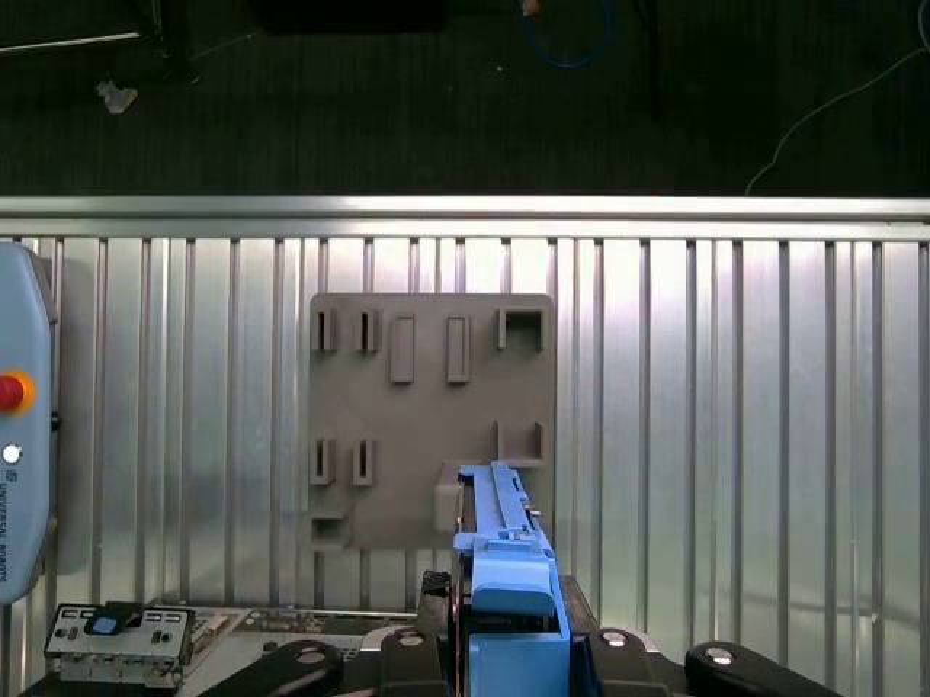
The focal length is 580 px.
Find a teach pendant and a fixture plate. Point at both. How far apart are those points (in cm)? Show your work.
Teach pendant: at (16, 436), depth ≈ 45.9 cm
Fixture plate: at (430, 421), depth ≈ 48.5 cm
Gap in the image plane ≈ 33.3 cm
Depth gap = 48.5 - 45.9 = 2.6 cm
Distance = √(gap in the image plane² + depth gap²) = √(33.3² + 2.6²) = 33.4 cm
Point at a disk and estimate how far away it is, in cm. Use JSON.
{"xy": [502, 558], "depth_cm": 12.8}
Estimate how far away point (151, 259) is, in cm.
50.4
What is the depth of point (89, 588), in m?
0.50
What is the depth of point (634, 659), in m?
0.10
